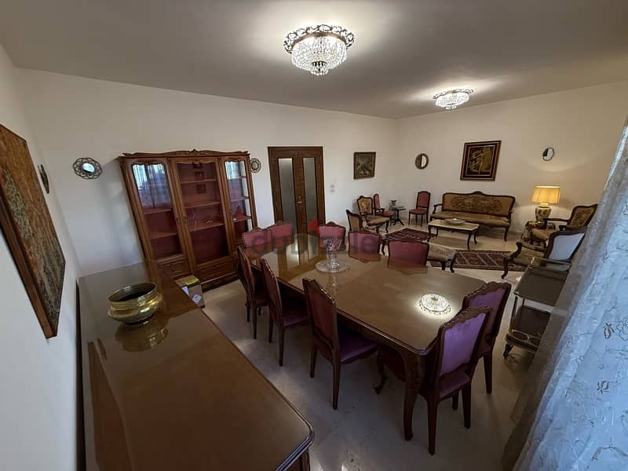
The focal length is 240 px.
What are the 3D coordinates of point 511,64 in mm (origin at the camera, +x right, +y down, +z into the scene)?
(2311, -1999, 2828)

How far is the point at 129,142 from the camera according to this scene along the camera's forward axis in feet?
9.47

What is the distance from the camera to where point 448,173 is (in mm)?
5977

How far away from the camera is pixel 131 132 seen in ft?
9.46

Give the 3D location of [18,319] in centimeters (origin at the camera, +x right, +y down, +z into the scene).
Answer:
(-84, 24, 69)

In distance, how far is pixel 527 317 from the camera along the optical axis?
2.13 metres

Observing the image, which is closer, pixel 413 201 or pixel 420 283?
pixel 420 283

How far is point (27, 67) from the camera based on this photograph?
7.42ft

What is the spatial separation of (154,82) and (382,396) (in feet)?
12.9

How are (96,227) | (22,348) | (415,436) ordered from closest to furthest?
(22,348), (415,436), (96,227)

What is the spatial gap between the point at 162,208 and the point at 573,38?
4.58 meters

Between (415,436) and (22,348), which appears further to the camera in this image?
(415,436)

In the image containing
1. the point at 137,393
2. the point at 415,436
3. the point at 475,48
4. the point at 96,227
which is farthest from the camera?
the point at 96,227

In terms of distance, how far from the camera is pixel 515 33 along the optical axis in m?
2.09

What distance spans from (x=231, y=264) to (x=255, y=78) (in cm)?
250

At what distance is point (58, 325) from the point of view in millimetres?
1022

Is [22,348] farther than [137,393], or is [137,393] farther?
[137,393]

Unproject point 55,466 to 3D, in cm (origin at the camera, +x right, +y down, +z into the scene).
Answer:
(-70, 62, 65)

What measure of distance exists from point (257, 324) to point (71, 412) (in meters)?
1.79

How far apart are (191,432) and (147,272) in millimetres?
1900

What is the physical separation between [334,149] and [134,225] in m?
3.96

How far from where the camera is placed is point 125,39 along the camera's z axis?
1.88 m

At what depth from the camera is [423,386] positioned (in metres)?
1.46
